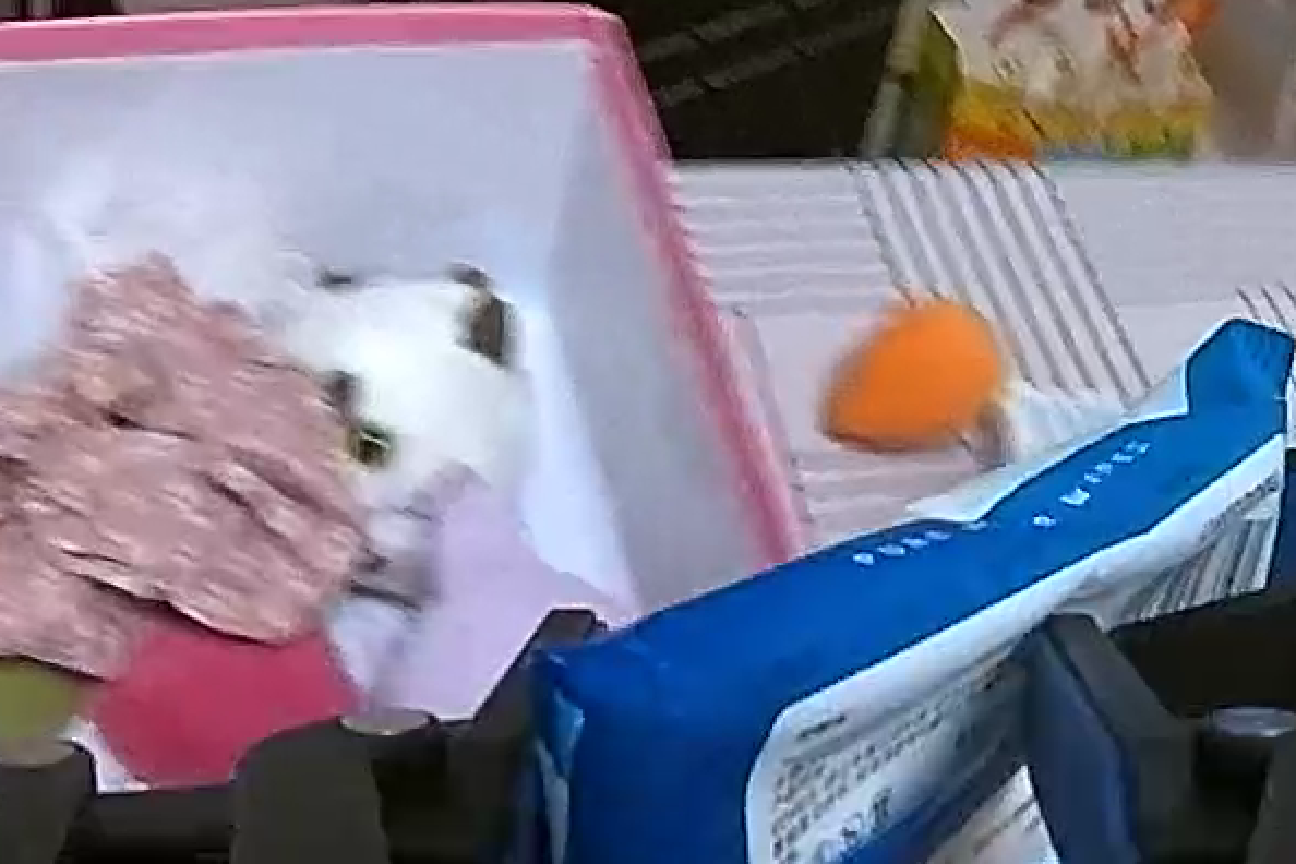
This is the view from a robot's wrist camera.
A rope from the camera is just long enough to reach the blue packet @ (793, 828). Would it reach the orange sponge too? No.
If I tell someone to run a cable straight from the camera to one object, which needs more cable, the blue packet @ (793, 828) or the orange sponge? The orange sponge.
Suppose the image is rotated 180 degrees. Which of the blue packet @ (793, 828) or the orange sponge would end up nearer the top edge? The blue packet.
